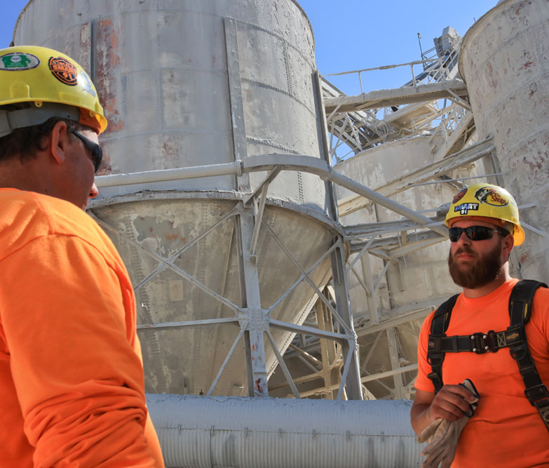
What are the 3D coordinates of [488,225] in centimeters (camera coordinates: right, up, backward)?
(101, 4, -335)

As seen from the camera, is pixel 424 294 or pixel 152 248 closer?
pixel 152 248

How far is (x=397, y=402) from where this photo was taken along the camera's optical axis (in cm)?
709

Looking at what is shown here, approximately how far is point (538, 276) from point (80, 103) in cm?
1048

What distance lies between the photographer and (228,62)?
33.8 feet

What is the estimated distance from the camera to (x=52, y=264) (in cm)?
141

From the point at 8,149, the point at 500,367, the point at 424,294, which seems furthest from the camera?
the point at 424,294

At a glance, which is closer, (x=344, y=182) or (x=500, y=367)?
(x=500, y=367)

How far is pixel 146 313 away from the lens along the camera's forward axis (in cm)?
949

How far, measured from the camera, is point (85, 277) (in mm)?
1435

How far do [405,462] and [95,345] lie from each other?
5.80m

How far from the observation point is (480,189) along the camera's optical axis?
340 centimetres

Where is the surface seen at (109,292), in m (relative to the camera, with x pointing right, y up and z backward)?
(-0.35, -0.12, -1.48)

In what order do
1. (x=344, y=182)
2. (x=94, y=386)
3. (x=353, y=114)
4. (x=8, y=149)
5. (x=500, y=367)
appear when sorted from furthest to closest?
(x=353, y=114) → (x=344, y=182) → (x=500, y=367) → (x=8, y=149) → (x=94, y=386)

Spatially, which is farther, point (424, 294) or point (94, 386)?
point (424, 294)

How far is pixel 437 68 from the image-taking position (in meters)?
25.3

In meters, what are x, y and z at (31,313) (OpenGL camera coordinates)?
(-0.47, -0.15, -1.37)

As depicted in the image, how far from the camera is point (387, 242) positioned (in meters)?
15.1

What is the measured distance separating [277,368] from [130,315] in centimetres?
1578

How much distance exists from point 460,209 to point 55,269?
2.39m

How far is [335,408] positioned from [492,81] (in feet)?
25.5

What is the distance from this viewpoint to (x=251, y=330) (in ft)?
29.4

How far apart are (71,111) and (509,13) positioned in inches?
472
